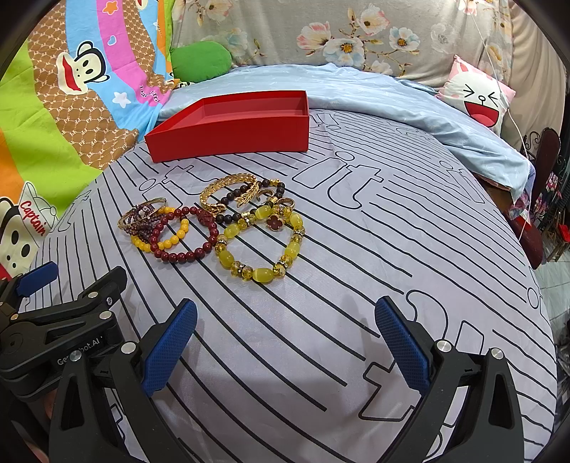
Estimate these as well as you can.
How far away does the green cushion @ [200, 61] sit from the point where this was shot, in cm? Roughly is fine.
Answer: Depth: 75cm.
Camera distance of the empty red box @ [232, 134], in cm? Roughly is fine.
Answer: 26cm from the camera.
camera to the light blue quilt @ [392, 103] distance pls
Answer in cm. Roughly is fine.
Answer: I'd say 43cm.
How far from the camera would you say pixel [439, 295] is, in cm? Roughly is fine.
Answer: Estimated at 13cm.
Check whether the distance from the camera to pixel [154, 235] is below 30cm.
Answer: Yes.
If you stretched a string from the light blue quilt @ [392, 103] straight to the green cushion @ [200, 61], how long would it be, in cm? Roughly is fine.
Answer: ~93cm
